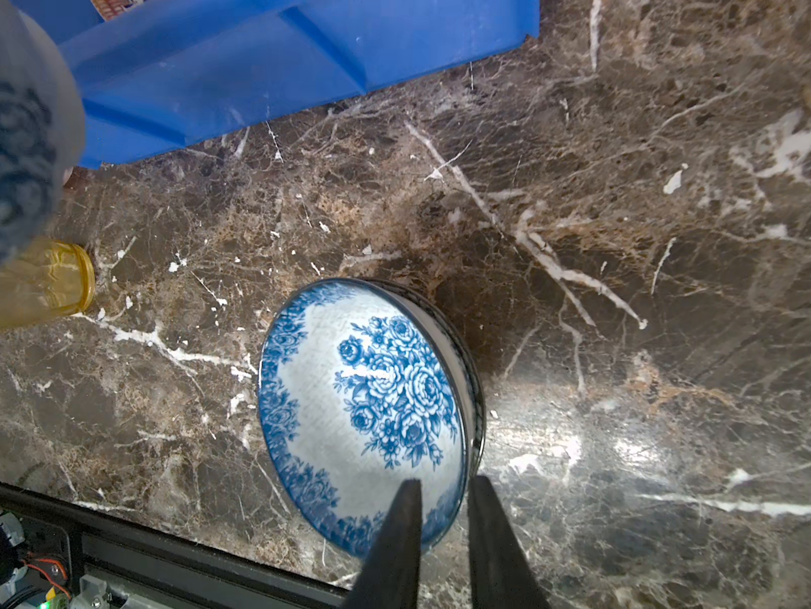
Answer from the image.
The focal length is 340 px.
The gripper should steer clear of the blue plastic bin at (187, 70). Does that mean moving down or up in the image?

Down.

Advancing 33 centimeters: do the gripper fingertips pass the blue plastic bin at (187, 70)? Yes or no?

Yes.

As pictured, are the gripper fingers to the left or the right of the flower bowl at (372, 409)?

Right.

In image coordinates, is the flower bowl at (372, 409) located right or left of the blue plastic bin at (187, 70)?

Right.

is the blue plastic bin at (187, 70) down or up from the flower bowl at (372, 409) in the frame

Up.

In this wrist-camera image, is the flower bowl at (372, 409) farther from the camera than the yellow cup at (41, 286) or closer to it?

Closer.

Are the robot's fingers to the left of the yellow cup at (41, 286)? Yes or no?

No.

